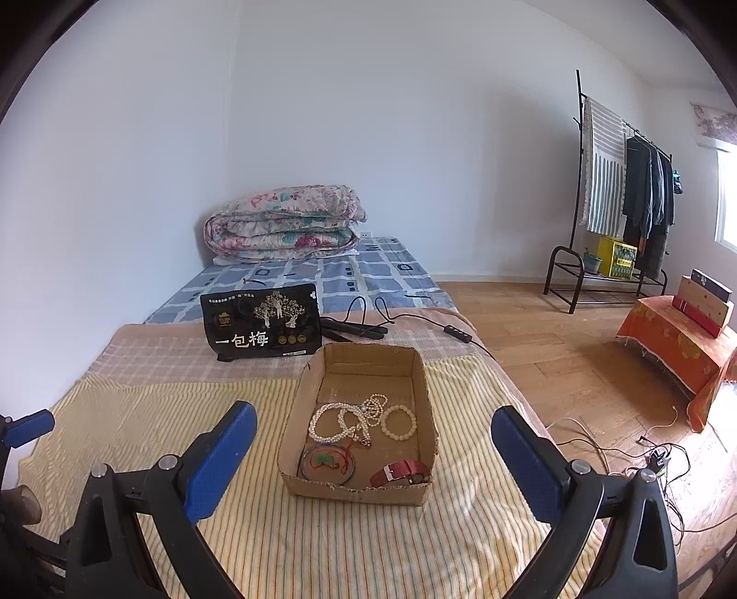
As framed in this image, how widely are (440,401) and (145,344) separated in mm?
701

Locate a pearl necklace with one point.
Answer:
(343,422)

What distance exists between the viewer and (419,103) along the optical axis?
1310 mm

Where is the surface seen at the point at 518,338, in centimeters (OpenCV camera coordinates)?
(71.5, 8.3, 124.3)

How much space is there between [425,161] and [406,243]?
21.41 inches

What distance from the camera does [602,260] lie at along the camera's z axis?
1.45 metres

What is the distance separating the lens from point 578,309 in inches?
60.69

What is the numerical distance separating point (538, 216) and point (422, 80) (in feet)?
4.04

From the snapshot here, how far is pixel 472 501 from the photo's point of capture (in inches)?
10.95

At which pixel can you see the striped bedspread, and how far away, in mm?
(138, 414), 358 mm

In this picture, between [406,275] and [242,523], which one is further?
[406,275]

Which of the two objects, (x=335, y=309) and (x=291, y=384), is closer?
(x=291, y=384)

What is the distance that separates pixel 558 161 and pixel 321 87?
1699 millimetres

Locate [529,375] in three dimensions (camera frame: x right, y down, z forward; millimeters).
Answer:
(626, 215, 989)

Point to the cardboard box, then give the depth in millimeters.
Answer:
[295,416], 341 millimeters

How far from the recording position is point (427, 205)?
1637mm

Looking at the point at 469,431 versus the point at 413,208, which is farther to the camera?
the point at 413,208

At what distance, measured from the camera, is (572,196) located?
63.60 inches

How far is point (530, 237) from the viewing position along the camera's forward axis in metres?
1.78

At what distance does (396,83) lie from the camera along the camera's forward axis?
1.24m
